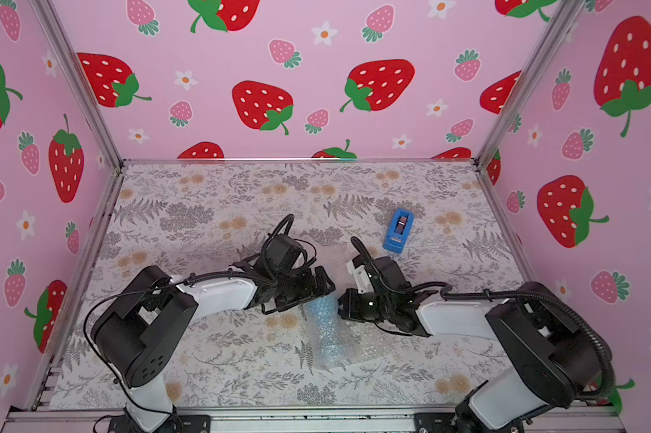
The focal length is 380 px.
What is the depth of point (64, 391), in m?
0.809
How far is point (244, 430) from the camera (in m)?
0.775
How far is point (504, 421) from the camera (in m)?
0.599
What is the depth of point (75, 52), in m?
0.987
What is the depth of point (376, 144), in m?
1.228
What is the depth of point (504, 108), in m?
1.125
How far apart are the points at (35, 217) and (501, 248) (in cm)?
116.2
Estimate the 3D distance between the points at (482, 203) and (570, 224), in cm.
26.5
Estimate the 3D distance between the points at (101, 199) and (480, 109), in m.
1.180
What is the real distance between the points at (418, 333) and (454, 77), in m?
0.717
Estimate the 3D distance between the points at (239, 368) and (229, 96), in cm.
71.2
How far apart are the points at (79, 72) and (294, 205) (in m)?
0.681
